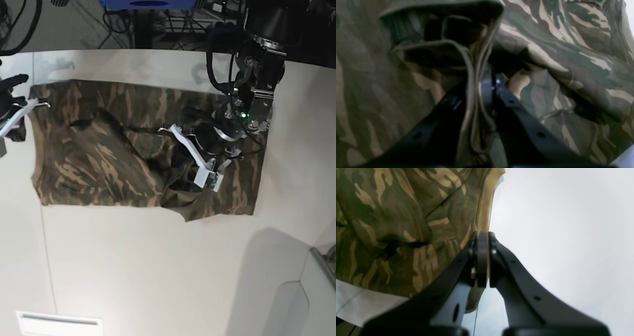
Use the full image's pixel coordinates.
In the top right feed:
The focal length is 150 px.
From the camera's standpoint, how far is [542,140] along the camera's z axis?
0.059 meters

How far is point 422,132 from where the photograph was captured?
2.43 inches

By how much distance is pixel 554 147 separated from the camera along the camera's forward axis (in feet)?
0.184

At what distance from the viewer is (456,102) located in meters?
0.085

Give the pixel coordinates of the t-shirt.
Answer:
(574, 56)

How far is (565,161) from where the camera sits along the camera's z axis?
5.0cm

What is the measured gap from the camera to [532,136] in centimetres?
6.1

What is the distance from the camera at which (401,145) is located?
5.5 cm

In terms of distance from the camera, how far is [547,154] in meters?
0.053
